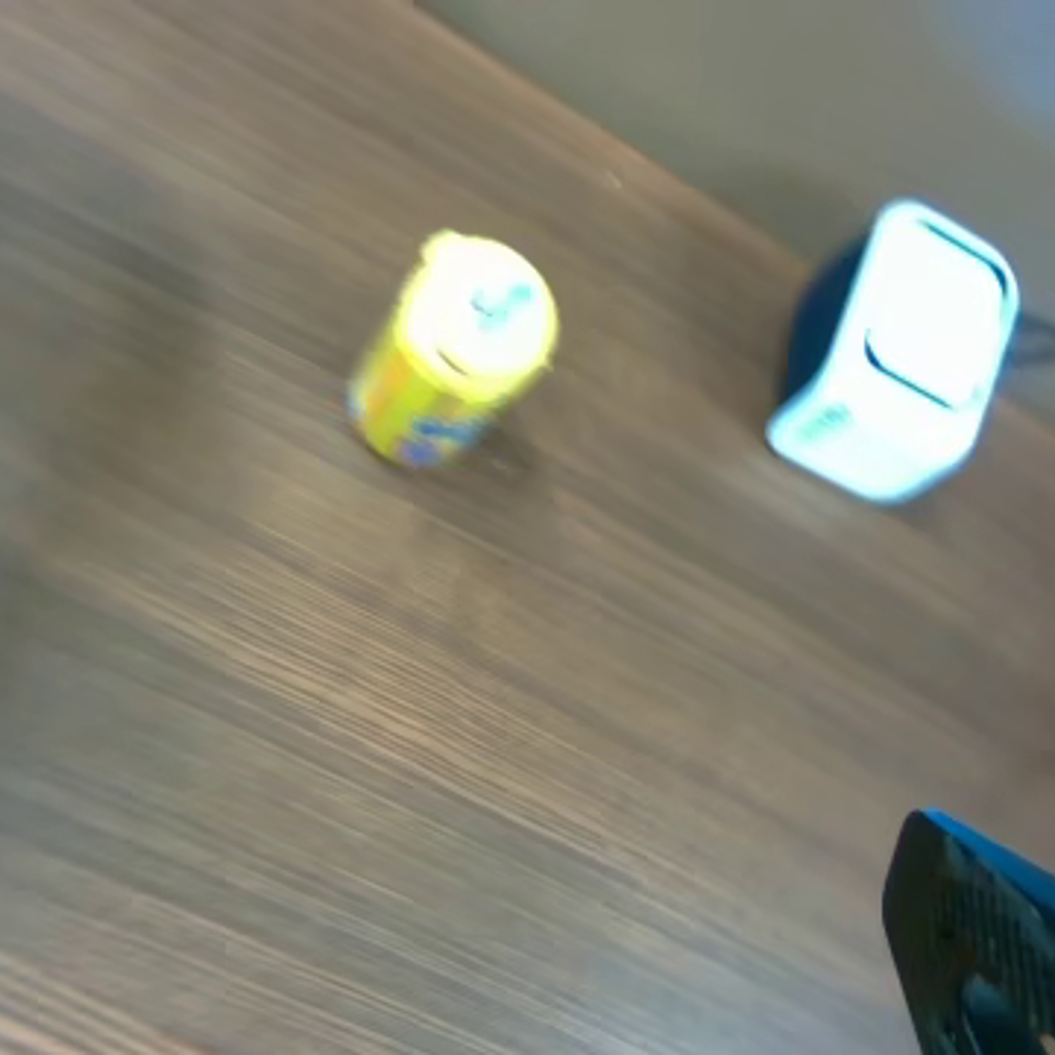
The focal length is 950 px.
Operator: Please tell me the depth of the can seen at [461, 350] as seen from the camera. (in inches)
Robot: 13.4 in
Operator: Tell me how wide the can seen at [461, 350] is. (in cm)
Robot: 5.9 cm
